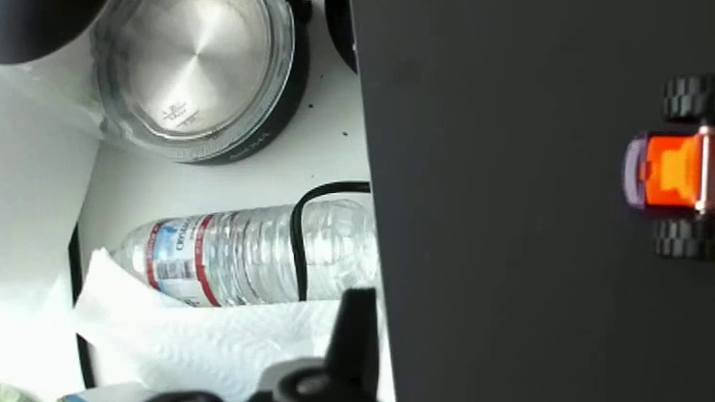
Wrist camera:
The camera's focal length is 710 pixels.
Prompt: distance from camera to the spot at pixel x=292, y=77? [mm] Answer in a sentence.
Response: Seen from the camera, the spot at pixel x=292, y=77 lies at a depth of 492 millimeters.

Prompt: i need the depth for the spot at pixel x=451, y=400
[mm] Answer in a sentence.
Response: The z-distance from the camera to the spot at pixel x=451, y=400 is 256 millimeters.

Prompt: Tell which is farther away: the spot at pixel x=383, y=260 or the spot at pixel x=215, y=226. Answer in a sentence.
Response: Comparing the spot at pixel x=383, y=260 with the spot at pixel x=215, y=226, the object at greater depth is the spot at pixel x=215, y=226.

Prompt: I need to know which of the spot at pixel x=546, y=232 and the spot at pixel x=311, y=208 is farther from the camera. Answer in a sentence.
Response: Of the spot at pixel x=546, y=232 and the spot at pixel x=311, y=208, the one with the larger depth is the spot at pixel x=311, y=208.

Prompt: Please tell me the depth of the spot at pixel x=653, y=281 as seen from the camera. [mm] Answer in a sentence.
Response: Looking through the camera, the spot at pixel x=653, y=281 is about 235 millimeters away.

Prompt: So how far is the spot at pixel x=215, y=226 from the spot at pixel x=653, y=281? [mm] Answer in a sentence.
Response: The vector from the spot at pixel x=215, y=226 to the spot at pixel x=653, y=281 has a length of 314 millimeters.

